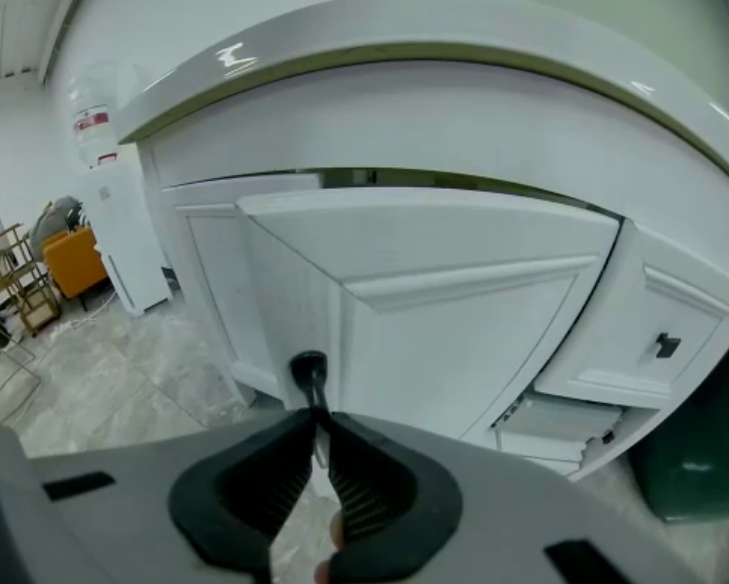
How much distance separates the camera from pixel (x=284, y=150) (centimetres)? 20.5 centimetres
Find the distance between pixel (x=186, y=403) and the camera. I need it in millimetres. 585 millimetres
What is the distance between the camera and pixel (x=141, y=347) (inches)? 29.5 inches
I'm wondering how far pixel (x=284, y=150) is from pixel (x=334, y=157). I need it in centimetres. 5.6 centimetres
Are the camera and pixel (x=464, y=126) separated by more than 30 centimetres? No
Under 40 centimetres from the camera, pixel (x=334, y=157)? Yes
